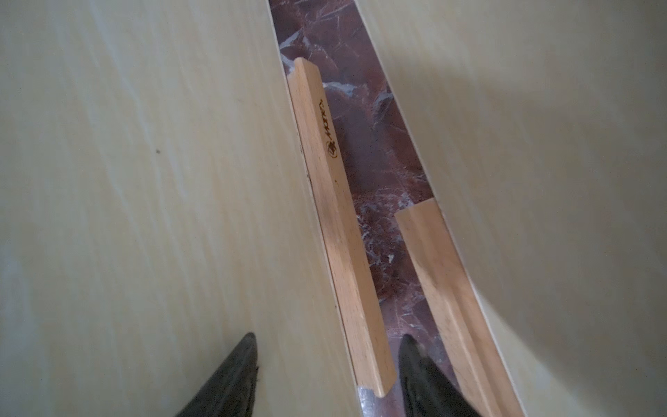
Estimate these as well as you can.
Operator: Along the viewing direction, how far away is the narrow wooden strip @ column 348, row 262?
Robot: ~131 millimetres
Operator: How wide is the narrow wooden strip @ column 348, row 262 from the gripper's point of view?
Robot: ~21 millimetres
Operator: Tell me how far it is between the narrow wooden strip @ column 348, row 262 and the board @ column 163, row 252.
Robot: ~86 millimetres
